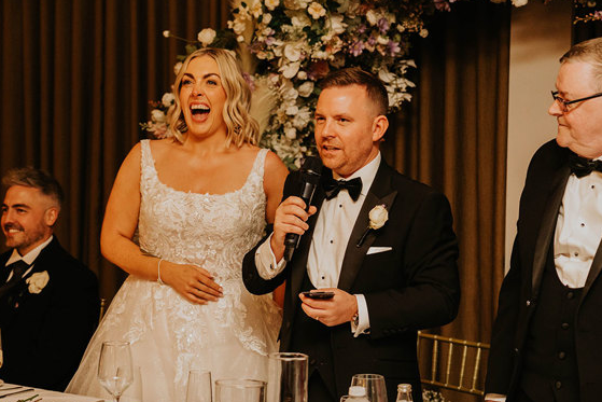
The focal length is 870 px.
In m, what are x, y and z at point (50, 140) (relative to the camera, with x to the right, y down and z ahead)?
(-1.55, -0.37, 5.32)

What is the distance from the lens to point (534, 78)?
3.54 meters

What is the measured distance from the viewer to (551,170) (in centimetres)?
254

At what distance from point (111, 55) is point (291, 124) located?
176 cm

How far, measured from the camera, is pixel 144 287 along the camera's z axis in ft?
10.9

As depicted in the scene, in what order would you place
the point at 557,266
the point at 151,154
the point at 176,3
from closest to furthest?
the point at 557,266, the point at 151,154, the point at 176,3

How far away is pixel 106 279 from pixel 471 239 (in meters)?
2.19

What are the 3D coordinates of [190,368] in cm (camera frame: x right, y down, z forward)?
(-41, 61, 315)

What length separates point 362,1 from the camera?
3525 mm

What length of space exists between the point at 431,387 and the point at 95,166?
2.39 meters

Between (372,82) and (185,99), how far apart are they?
0.88 meters

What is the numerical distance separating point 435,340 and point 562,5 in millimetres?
1397

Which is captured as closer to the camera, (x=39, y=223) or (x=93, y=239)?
(x=39, y=223)

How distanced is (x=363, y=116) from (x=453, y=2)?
125cm

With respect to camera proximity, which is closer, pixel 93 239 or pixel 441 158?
pixel 441 158

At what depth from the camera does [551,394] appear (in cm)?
237

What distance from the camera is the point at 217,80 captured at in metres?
3.32

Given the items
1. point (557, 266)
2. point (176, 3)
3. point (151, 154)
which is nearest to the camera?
point (557, 266)

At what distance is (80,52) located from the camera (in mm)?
5151

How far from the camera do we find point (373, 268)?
8.77ft

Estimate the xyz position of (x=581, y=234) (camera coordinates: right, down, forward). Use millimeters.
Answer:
(759, 91, 2366)

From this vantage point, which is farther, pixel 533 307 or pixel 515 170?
pixel 515 170

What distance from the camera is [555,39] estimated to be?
3458mm
